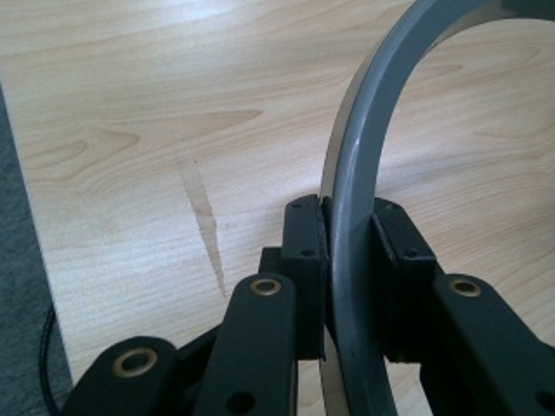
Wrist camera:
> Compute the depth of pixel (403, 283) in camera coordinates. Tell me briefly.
Approximately 0.073 m.
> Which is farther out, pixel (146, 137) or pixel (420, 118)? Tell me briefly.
It's pixel (420, 118).
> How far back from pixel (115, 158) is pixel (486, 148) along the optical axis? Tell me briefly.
Close to 0.060 m.
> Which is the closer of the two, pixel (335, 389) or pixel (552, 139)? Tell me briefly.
Pixel (335, 389), by the look of it.
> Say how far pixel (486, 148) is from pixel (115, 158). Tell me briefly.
Best guess: 0.246 m.
